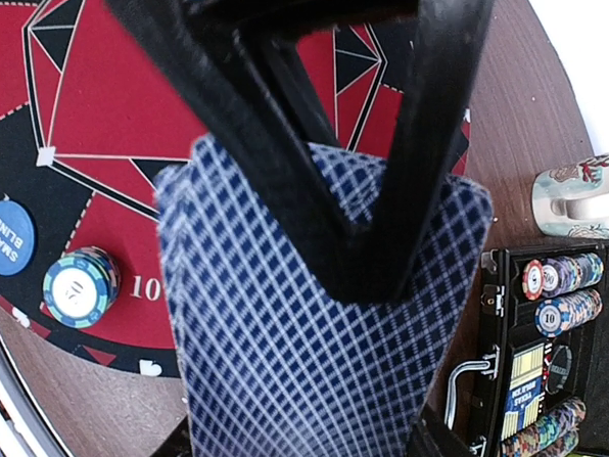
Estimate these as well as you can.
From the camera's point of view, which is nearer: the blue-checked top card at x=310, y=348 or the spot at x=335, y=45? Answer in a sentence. The blue-checked top card at x=310, y=348 is in front.
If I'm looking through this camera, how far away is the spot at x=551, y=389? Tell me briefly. Maybe 31 centimeters.
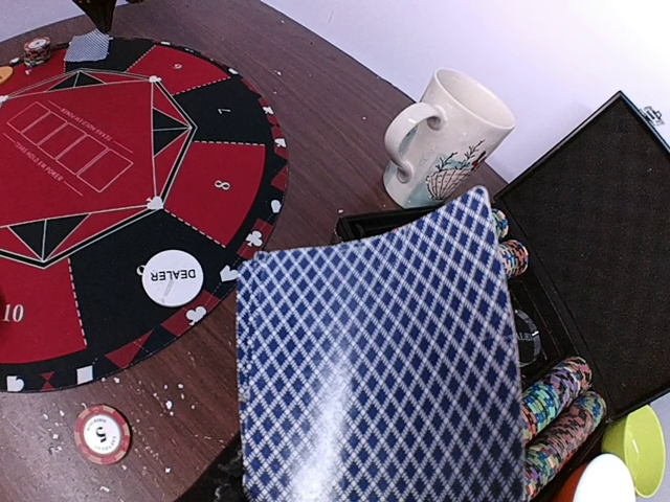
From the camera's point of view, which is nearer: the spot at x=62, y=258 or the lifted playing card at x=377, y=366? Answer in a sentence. The lifted playing card at x=377, y=366 is in front.
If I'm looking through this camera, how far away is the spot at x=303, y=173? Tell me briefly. Maybe 36 centimeters.
